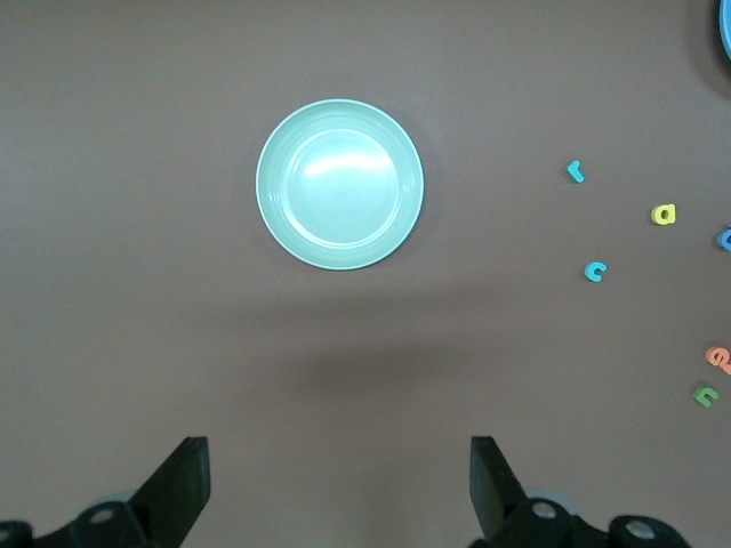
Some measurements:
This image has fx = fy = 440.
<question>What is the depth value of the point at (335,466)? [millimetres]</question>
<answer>604mm.</answer>
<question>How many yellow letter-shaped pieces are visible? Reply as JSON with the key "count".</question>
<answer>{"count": 1}</answer>
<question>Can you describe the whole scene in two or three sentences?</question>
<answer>A shiny pale turquoise plate sits on a plain grey-brown surface, seen from above. Several small colourful letter-shaped pieces are scattered on the right, and part of a blue object shows in the top right corner. Two dark gripper fingers reach in from the bottom edge.</answer>
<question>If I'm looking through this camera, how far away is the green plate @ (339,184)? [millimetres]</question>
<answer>539mm.</answer>
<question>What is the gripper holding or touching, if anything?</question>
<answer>Nothing; it's empty</answer>
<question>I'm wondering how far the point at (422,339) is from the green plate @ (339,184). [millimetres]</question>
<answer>223mm.</answer>
